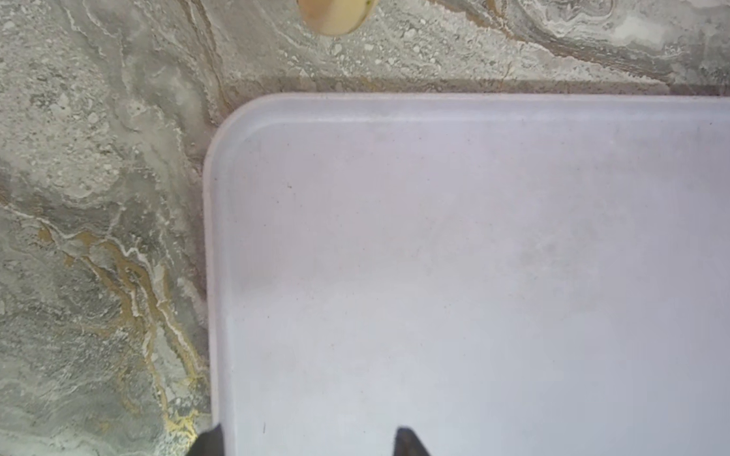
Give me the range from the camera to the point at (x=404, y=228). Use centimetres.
~20.7 centimetres
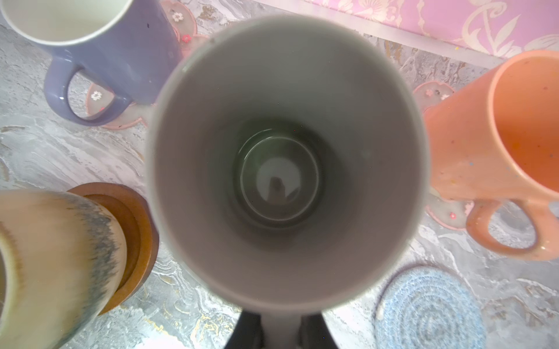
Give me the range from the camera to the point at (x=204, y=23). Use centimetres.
~22.9 centimetres
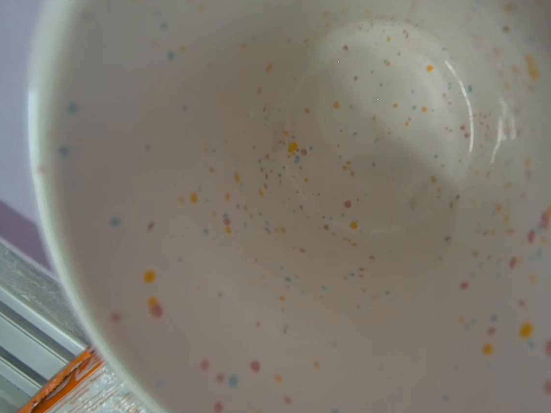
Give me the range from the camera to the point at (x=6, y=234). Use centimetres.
~19.0 centimetres
